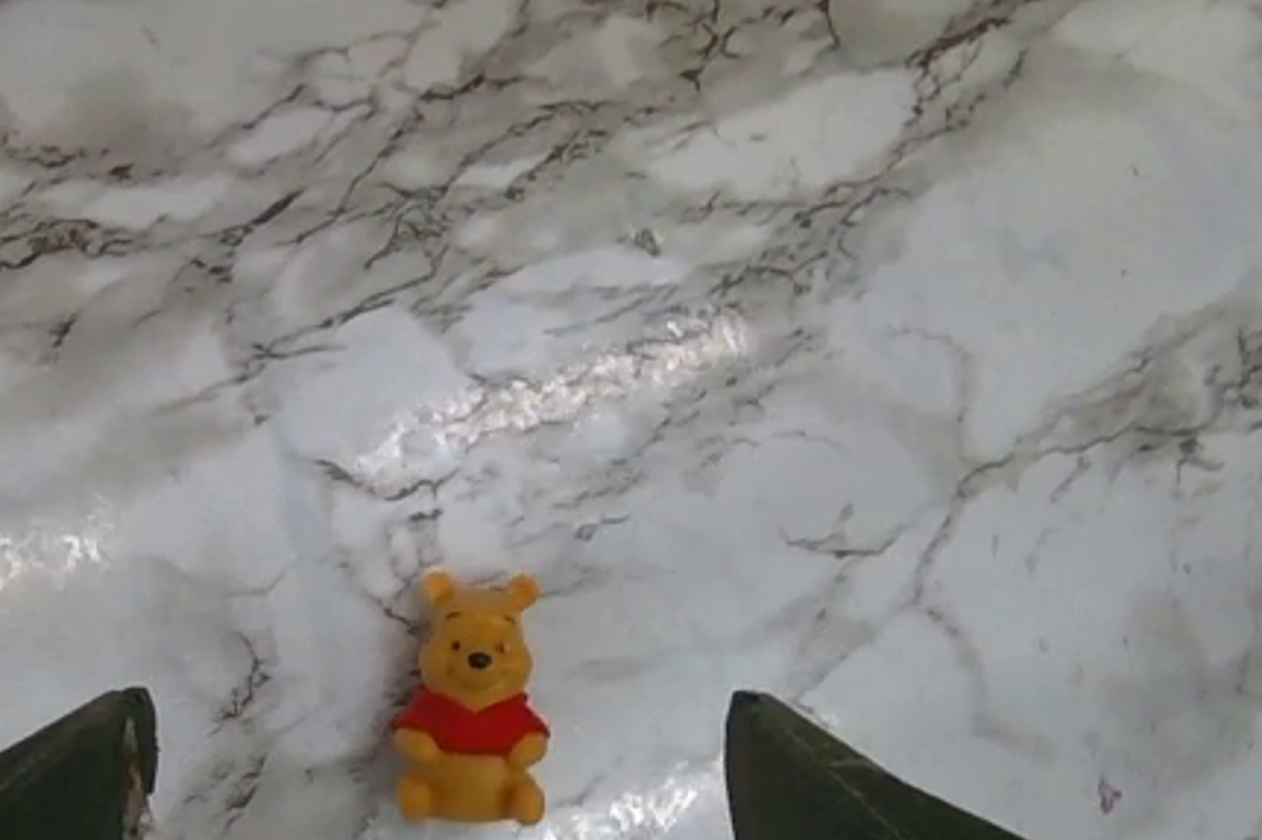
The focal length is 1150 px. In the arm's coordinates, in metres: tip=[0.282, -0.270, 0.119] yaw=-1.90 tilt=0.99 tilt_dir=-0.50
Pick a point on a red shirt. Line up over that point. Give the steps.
Red shirt: at (472, 703)
Spot straight below the gripper: (338, 706)
Gap right in the picture ≈ 0.024 m
Gap up in the picture ≈ 0.000 m
Picture right, in the arm's axes = (cos(yaw), sin(yaw)) = (cos(-1.90), sin(-1.90)) = (-0.323, -0.946)
Picture up, in the arm's axes = (-sin(yaw), cos(yaw)) = (0.946, -0.323)
Move = gap right · picture right + gap up · picture up = 0.024 · (-0.323, -0.946) + 0.000 · (0.946, -0.323) = (-0.008, -0.023) m
New position = tip + move = (0.282, -0.270) + (-0.008, -0.023) = (0.274, -0.293) m
Length of the move = √((-0.008)² + (-0.023)²) = 0.024 m
Lined up already (within 0.02 m)? 0.024 ≥ 0.02, so no
